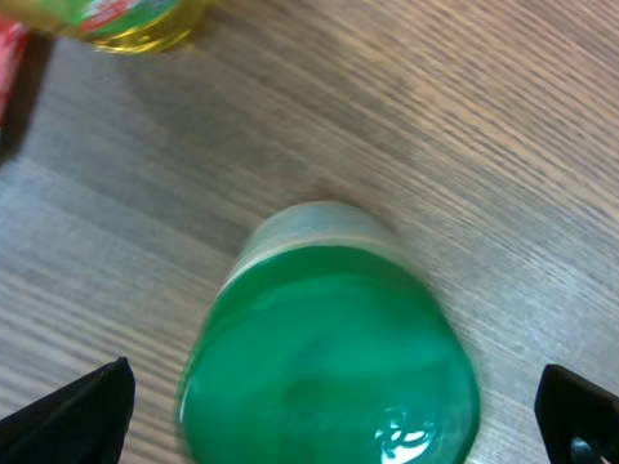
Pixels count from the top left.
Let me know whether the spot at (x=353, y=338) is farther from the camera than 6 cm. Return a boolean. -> true
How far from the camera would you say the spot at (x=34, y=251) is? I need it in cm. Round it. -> The camera is 17 cm from the spot at (x=34, y=251).
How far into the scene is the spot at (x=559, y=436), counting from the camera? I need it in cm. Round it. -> About 8 cm from the camera.
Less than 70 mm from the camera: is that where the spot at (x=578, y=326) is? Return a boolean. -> false
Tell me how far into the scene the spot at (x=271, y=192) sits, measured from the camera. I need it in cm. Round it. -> Around 16 cm.
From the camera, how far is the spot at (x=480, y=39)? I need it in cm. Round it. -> About 15 cm.
